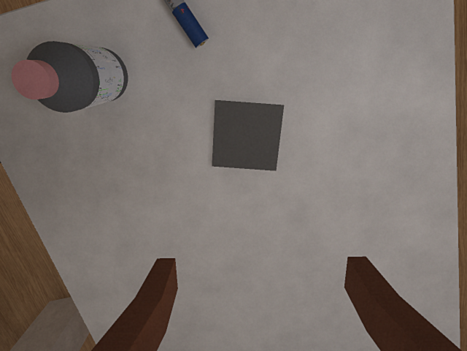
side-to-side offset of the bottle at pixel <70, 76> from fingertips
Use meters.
0.154m to the left
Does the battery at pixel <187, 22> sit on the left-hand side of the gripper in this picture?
Yep
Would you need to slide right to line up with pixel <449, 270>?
Yep
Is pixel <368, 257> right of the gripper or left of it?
Right
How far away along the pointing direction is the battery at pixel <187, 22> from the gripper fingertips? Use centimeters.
24.9cm
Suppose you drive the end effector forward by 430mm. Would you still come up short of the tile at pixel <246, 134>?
Nope
